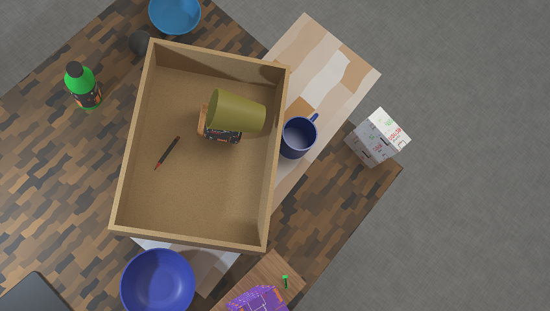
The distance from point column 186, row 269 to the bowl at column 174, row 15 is 588 mm.
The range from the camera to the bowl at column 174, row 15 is 1188 mm.
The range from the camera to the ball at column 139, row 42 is 1103 mm.
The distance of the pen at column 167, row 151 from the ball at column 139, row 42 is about 248 mm.
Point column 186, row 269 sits 1031 mm from the camera.
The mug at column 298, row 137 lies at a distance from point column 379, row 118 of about 212 mm.
